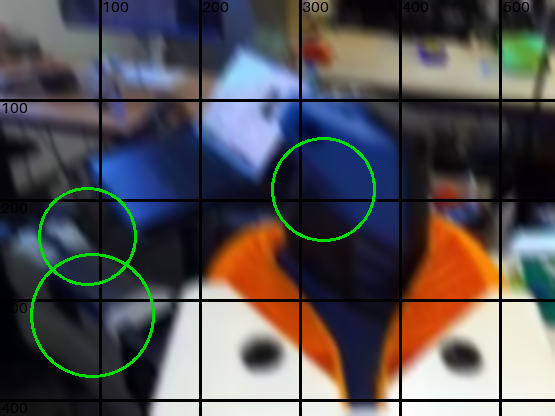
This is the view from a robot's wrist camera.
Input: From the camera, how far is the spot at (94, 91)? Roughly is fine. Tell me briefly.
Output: 2.0 meters from the camera.
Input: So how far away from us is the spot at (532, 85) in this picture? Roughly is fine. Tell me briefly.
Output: 2.1 meters or so.
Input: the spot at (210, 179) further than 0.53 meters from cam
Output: Yes.
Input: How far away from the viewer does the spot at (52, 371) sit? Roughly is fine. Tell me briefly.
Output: Looks like 1.9 meters.
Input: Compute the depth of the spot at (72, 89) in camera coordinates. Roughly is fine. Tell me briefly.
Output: Estimated at 2.0 meters.
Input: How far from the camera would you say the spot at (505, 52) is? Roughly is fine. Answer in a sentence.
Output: Its depth is about 2.3 meters.
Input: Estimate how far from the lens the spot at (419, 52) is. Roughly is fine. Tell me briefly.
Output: 2.5 meters.
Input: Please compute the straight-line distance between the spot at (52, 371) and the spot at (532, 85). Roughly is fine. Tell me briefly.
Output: About 2.0 meters, straight-line.
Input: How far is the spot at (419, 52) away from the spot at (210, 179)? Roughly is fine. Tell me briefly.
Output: Roughly 1.7 meters in a straight line.
